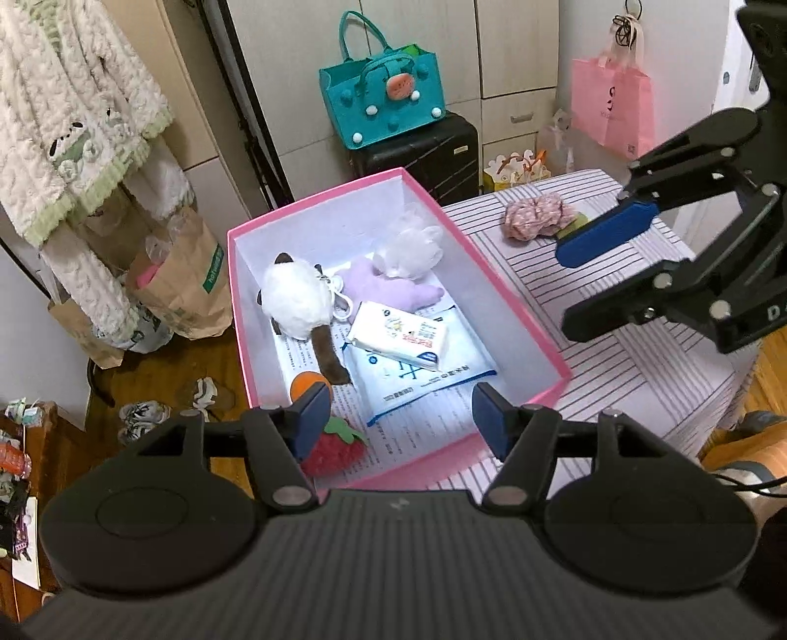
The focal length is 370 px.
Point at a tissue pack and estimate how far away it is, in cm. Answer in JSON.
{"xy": [401, 340], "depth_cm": 32.7}
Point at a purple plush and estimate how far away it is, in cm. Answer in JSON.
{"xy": [389, 288], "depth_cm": 37.5}
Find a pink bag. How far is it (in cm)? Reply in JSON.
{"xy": [613, 106], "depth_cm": 83.7}
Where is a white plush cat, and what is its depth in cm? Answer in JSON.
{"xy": [295, 303], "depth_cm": 35.0}
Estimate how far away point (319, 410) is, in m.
0.132
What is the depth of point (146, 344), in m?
1.017
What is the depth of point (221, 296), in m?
1.050
